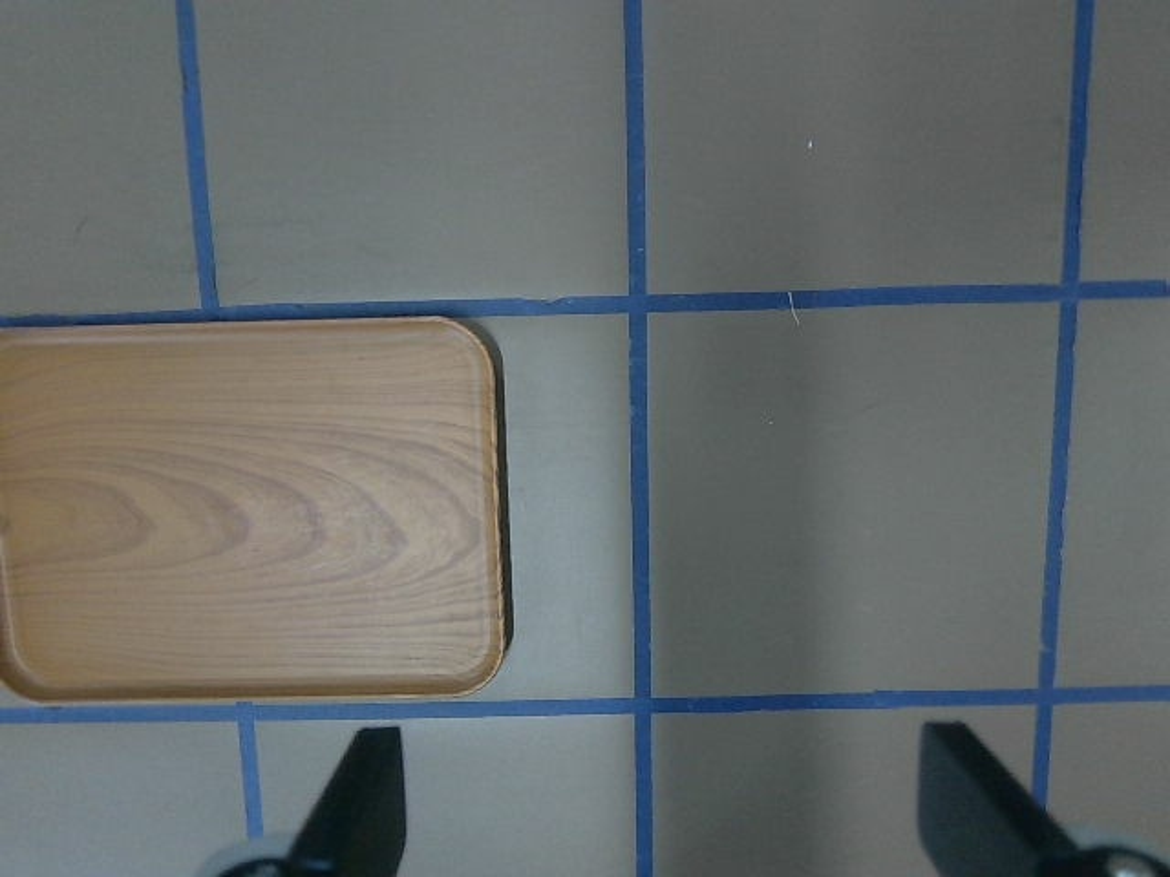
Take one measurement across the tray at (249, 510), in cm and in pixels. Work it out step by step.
True size ≈ 22.5 cm
Edges: (248, 323), (253, 696)
Apparent size = √((253 − 248)² + (696 − 323)²) = 373 px
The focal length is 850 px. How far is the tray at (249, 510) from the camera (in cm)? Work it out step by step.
Depth = focal length × true size ÷ apparent size = 850 × 22.5 ÷ 373 = 51.3 cm
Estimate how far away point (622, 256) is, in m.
0.48
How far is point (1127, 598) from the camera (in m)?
0.50
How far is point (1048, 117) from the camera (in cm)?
46.2
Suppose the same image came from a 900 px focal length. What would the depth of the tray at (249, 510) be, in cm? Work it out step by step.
Depth = focal length × true size ÷ apparent size = 900 × 22.5 ÷ 373 = 54.3 cm
